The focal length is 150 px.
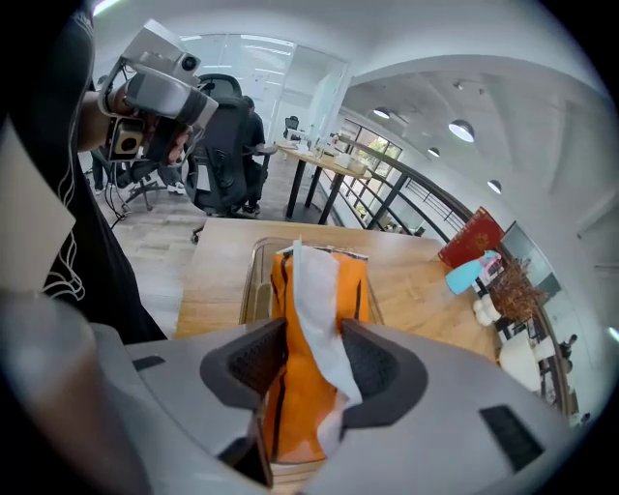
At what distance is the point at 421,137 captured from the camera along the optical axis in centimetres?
366.5

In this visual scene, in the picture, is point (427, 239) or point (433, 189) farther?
point (433, 189)

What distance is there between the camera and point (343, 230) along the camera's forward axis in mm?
415

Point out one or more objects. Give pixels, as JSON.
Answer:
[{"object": "clear plastic holder", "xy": [252, 284]}]

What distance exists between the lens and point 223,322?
0.573 ft

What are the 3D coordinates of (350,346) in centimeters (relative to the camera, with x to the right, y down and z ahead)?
(2.8, 6.8, 8.8)

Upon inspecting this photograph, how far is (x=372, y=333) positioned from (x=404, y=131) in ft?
20.62

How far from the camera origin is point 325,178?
2.75 meters

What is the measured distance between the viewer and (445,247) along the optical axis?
0.49 metres

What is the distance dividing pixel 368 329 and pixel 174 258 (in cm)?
142.0

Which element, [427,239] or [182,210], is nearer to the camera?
[427,239]

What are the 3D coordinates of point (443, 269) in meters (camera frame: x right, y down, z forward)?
(0.527, 0.085, 0.459)

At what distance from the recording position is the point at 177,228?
3.662 feet

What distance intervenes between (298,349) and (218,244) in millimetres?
253

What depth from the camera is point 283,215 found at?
1.70 metres

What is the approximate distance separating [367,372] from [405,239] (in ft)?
1.84

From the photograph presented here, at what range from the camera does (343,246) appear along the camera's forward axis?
1.197 ft

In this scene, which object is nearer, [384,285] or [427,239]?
[384,285]
